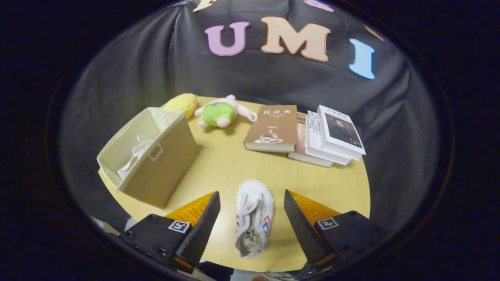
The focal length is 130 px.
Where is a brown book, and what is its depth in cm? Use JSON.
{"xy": [271, 136], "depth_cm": 40.0}
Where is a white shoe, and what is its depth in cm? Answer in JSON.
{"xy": [254, 198], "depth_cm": 26.8}
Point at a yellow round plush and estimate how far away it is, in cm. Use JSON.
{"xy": [183, 102], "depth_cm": 50.9}
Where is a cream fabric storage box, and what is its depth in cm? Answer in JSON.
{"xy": [158, 170], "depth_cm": 23.8}
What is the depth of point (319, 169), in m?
0.380
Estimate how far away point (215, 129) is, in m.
0.503
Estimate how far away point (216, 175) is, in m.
0.359
